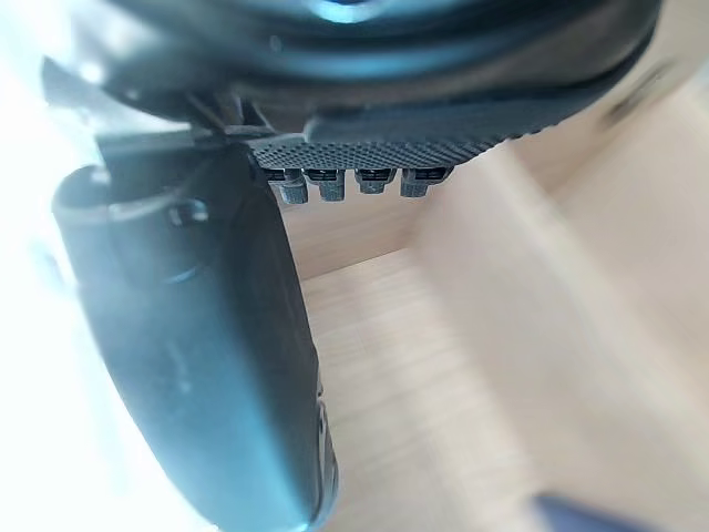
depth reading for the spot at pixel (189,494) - 6.5 cm
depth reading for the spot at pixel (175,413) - 5.6 cm
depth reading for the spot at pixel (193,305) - 5.0 cm
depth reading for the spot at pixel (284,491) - 6.9 cm
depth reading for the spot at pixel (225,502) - 6.6 cm
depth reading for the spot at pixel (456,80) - 4.8 cm
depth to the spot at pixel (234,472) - 6.4 cm
